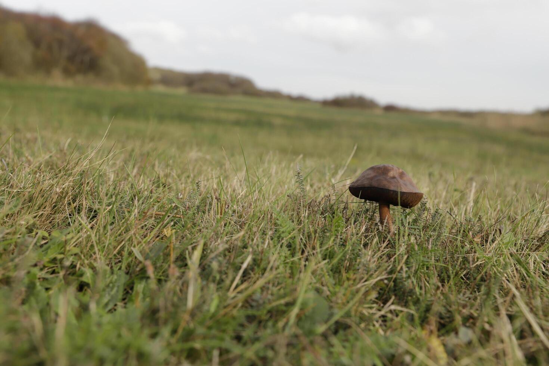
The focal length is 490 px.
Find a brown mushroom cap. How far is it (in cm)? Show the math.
Pixel: (386, 186)
Endpoints: (353, 182), (422, 194)
Apparent size = √((422 - 353)² + (194 - 182)²) = 70 px
Physical size ≈ 6.0 cm
Distance from the camera = focal length · physical size / apparent size = 490 · 6.0 / 70 = 42.0 cm
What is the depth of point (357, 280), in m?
0.410
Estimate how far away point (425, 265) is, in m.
0.417
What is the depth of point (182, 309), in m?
0.402
